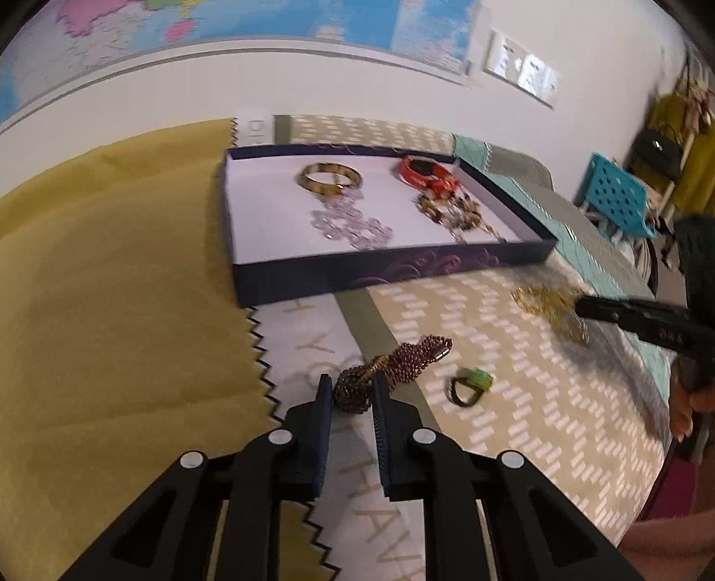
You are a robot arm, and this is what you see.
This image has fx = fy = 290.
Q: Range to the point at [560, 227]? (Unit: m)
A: 0.35 m from the camera.
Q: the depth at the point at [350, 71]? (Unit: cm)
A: 31 cm from the camera.
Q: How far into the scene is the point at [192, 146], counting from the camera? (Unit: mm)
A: Depth: 278 mm.
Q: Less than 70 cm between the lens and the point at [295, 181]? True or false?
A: True.
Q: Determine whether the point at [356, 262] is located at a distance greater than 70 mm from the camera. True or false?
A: True.
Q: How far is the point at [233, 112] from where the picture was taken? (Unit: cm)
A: The point at [233, 112] sits about 29 cm away.
